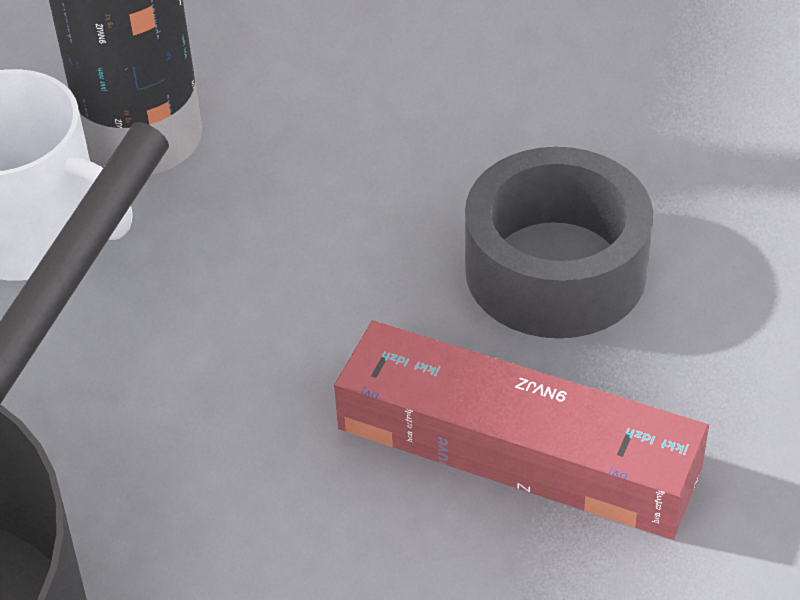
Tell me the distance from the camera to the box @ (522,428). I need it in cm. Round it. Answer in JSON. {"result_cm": 90}
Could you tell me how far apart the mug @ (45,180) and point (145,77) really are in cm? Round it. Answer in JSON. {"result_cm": 9}
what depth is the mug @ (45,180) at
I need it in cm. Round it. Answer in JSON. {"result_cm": 98}
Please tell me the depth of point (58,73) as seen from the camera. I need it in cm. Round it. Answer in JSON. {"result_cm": 115}
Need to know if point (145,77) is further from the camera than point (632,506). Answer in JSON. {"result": true}
